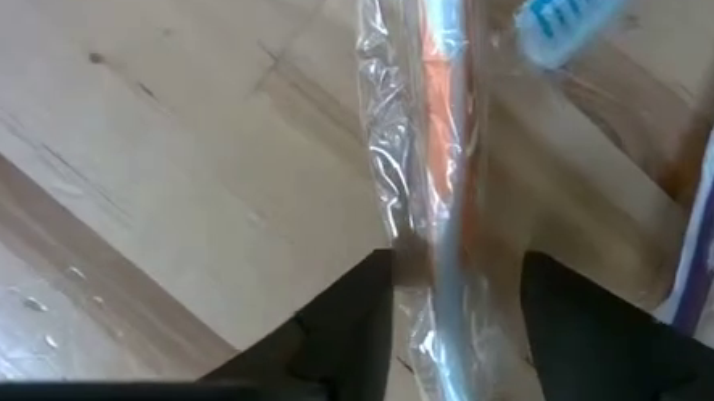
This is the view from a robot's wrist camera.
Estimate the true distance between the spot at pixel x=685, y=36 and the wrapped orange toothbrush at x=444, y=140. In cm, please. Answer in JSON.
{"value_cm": 4.9}
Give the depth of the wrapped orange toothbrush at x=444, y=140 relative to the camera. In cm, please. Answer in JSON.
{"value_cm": 9.2}
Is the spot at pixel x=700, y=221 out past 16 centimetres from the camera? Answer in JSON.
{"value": false}
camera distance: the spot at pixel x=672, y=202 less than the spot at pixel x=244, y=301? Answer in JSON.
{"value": true}
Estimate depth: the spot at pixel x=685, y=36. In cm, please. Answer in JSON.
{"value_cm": 8.8}
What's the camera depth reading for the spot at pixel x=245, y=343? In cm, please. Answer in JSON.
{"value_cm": 11.7}
